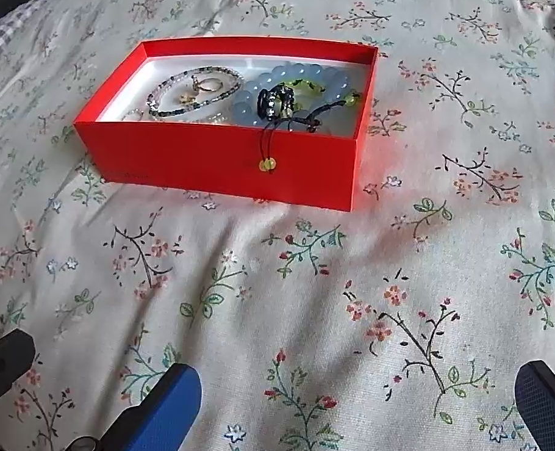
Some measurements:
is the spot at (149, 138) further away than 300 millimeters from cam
no
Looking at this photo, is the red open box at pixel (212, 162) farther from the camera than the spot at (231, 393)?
yes
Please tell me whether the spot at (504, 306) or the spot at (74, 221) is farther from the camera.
spot at (74, 221)
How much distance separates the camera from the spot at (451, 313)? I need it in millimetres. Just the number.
164
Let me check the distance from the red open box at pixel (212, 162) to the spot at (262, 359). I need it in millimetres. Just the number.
109
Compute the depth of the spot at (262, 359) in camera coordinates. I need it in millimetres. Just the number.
173
